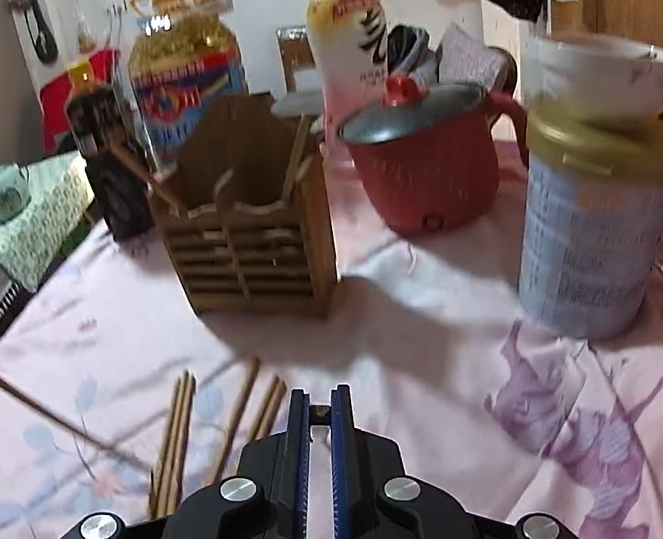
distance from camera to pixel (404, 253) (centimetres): 46.8
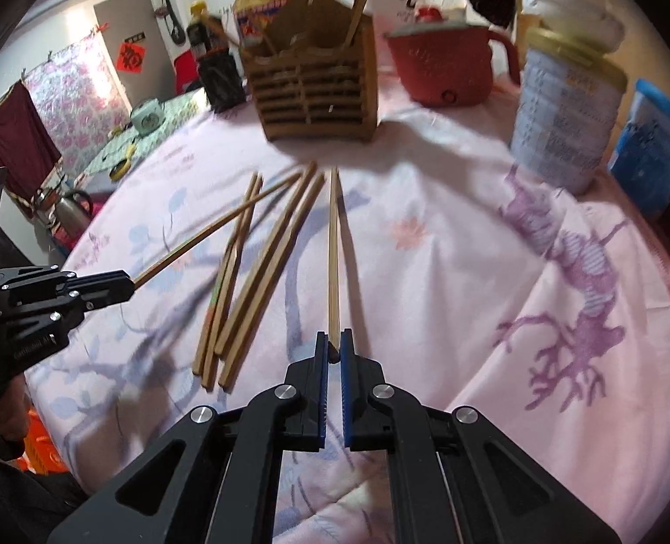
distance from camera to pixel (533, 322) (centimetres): 14.3
